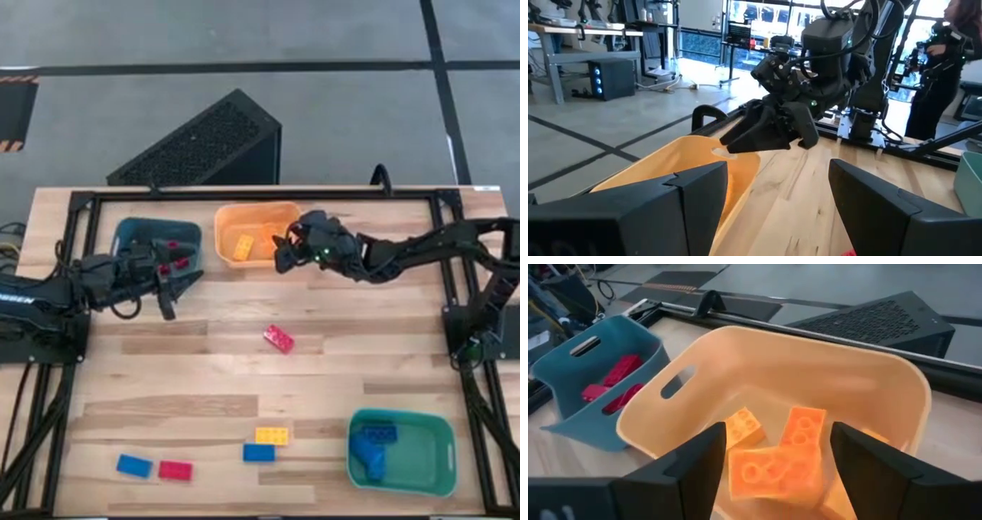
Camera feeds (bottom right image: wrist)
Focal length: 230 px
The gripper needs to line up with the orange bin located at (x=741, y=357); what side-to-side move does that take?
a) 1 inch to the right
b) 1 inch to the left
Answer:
b
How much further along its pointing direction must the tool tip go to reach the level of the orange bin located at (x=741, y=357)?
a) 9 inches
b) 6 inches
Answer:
b
